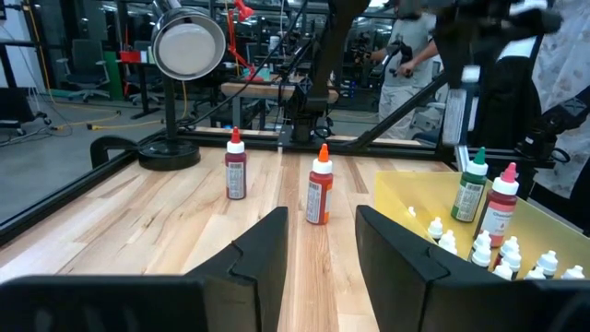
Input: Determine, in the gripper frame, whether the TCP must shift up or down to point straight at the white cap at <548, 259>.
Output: Down.
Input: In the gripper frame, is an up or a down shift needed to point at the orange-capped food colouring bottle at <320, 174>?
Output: Down.
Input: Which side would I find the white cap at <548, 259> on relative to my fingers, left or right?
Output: Right.
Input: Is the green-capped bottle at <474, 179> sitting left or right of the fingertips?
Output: Right.
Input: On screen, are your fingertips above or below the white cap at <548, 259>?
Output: Above.
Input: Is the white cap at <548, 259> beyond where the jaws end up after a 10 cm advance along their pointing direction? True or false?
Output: True.
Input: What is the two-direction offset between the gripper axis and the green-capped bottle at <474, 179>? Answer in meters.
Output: Right by 0.261 m and down by 0.116 m.
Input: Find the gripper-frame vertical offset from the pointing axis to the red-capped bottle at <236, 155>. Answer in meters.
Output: Down by 0.088 m.
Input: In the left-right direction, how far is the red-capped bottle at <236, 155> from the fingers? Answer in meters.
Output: Left by 0.110 m.
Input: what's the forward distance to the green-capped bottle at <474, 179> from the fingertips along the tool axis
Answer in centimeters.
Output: 32.8 cm.
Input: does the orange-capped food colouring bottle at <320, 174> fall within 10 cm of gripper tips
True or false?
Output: False.
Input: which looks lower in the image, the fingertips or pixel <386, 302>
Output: Pixel <386, 302>.
